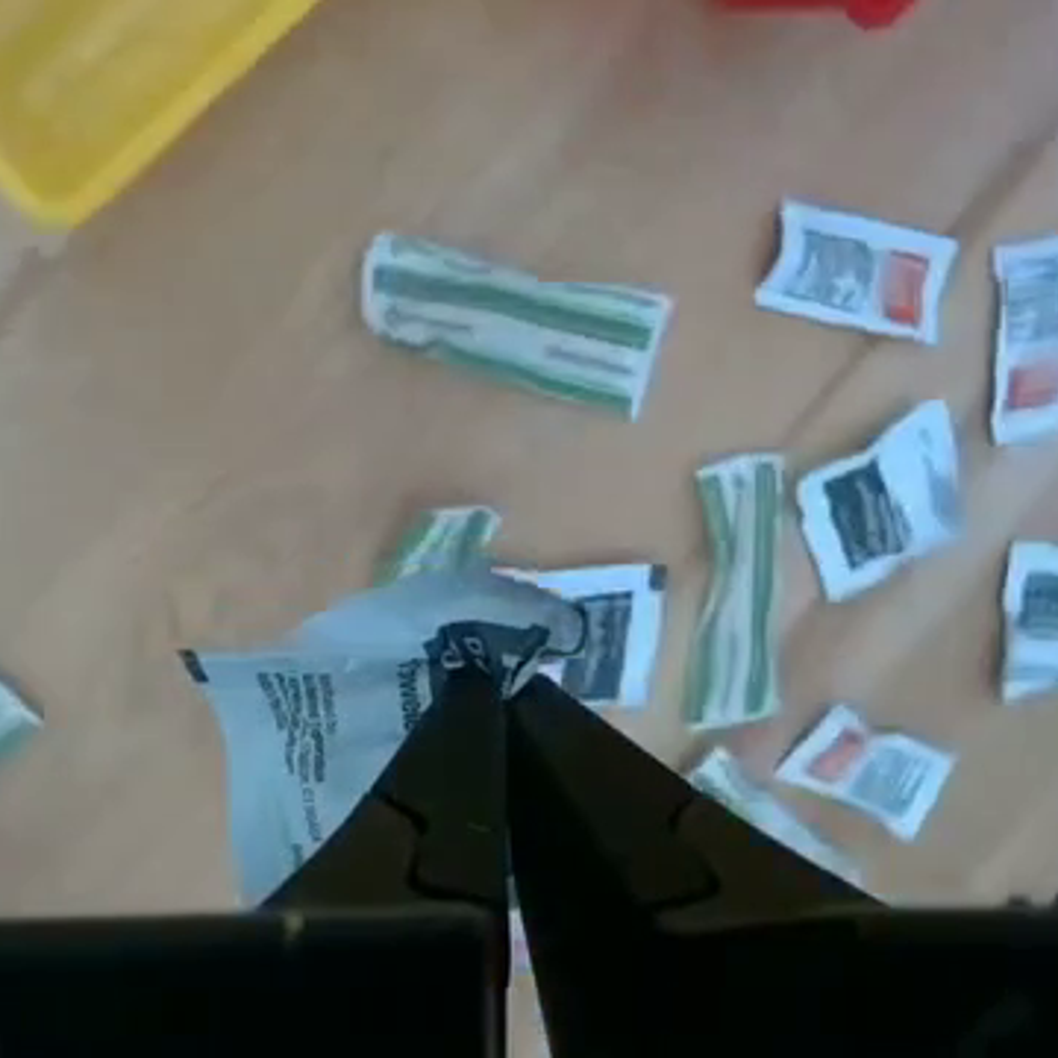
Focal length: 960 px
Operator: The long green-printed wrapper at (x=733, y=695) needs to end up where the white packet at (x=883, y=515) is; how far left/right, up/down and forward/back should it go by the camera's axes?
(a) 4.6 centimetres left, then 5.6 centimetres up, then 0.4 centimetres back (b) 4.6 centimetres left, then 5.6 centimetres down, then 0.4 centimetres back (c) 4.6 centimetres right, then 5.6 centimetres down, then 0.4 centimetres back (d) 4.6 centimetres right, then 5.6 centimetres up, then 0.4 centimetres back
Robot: (d)
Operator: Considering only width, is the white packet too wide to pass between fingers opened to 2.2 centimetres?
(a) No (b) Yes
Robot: (b)
